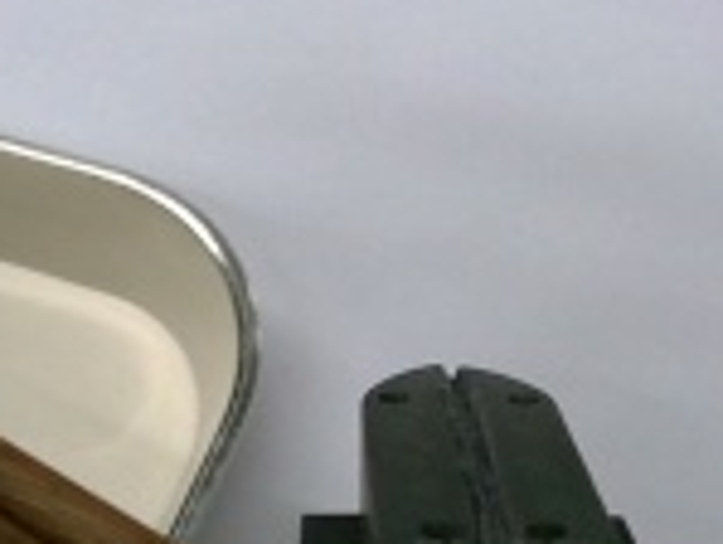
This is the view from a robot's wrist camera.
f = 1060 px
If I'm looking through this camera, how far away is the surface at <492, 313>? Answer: 14.6 centimeters.
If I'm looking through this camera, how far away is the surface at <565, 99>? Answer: 17.0 centimeters.
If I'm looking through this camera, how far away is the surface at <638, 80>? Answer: 17.3 centimeters.
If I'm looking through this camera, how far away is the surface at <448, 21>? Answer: 18.1 centimeters.
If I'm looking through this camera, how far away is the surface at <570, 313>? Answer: 14.6 centimeters.
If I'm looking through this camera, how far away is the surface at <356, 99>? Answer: 17.0 centimeters.
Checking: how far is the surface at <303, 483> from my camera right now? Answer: 13.0 centimeters.
